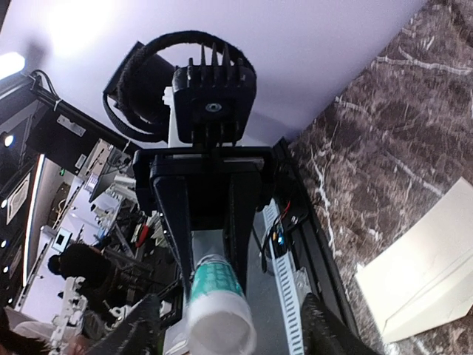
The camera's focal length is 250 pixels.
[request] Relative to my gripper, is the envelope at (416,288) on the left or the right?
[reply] Right.
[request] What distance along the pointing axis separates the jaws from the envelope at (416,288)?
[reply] 9.8 cm.
